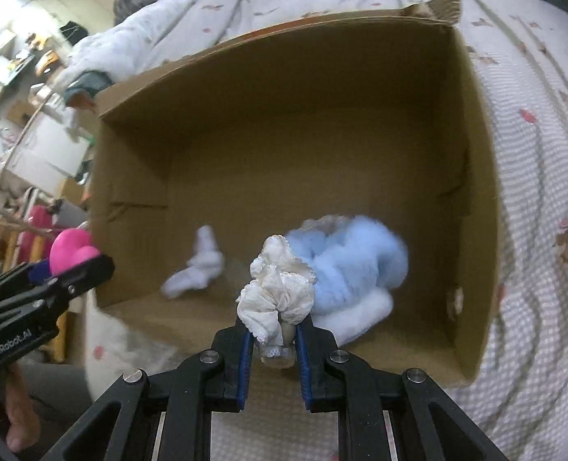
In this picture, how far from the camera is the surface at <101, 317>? 0.282 meters or so.
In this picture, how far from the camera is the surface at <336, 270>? 0.125 meters or so.
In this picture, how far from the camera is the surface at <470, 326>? 0.096 meters or so.
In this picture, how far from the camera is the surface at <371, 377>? 0.065 meters or so.
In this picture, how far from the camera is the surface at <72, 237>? 0.133 meters or so.
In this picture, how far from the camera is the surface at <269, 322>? 0.095 meters or so.
